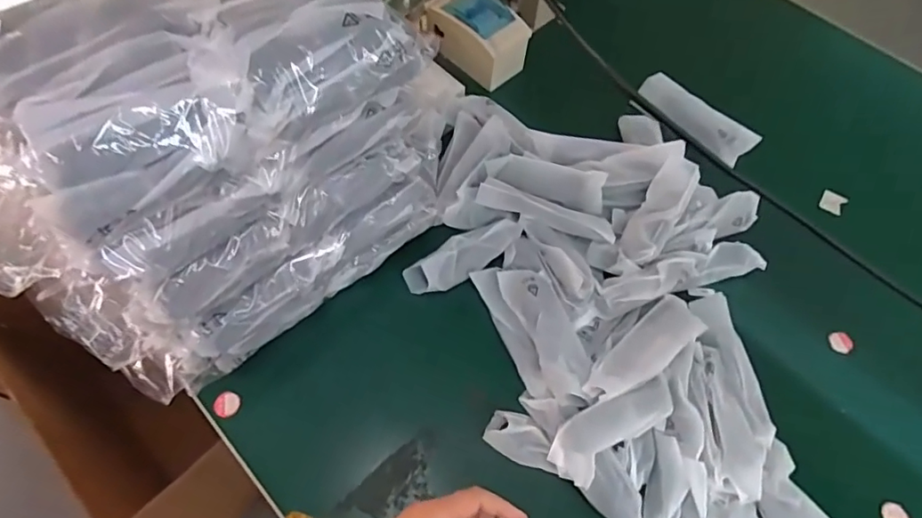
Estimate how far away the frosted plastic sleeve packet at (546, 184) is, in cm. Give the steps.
Edge pixels: (486, 169), (602, 193)
Actual size ≈ 13.8 cm
Size in the image = √((602 − 486)² + (193 − 169)²) = 118 px
Focal length ≈ 540 px
Distance = focal length × actual size ÷ size in the image = 540 × 13.8 ÷ 118 = 63.2 cm
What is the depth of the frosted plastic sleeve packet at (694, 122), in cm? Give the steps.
Edge pixels: (642, 83), (748, 151)
Actual size ≈ 16.9 cm
Size in the image = √((748 − 642)² + (151 − 83)²) = 126 px
Distance = focal length × actual size ÷ size in the image = 540 × 16.9 ÷ 126 = 72.4 cm
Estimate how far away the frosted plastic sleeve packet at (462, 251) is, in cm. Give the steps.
Edge pixels: (410, 292), (515, 221)
Actual size ≈ 14.0 cm
Size in the image = √((515 − 410)² + (292 − 221)²) = 127 px
Distance = focal length × actual size ÷ size in the image = 540 × 14.0 ÷ 127 = 59.5 cm
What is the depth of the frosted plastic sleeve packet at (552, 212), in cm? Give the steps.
Edge pixels: (478, 188), (614, 234)
Actual size ≈ 16.1 cm
Size in the image = √((614 − 478)² + (234 − 188)²) = 144 px
Distance = focal length × actual size ÷ size in the image = 540 × 16.1 ÷ 144 = 60.4 cm
